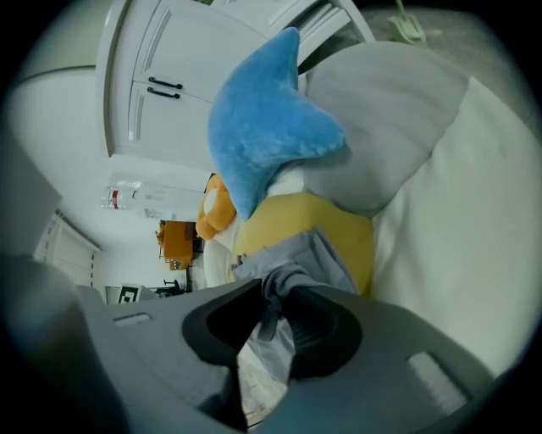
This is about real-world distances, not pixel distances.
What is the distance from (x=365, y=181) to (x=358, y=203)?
0.027m

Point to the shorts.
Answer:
[296, 253]

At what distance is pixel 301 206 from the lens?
181mm

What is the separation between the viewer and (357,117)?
11.2cm

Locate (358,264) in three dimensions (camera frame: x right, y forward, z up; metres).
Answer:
(0.094, 0.117, -0.048)

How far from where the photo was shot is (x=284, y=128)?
4.75 inches

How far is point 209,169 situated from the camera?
0.634m

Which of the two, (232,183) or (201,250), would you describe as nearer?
(232,183)

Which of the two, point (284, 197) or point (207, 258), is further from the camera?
point (207, 258)

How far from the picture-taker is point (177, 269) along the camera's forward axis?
7.499 ft

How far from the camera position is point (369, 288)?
0.106m

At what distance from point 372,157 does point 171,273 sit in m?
4.077

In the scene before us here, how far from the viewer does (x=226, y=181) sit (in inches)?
9.14

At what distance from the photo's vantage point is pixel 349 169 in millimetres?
138

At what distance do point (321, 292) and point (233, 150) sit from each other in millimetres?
201

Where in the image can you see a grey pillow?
[382,127]

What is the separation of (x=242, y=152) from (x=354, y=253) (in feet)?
0.634

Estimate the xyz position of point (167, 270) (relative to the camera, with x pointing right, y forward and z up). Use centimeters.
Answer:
(-269.5, 268.2, -134.5)

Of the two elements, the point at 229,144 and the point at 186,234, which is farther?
the point at 186,234
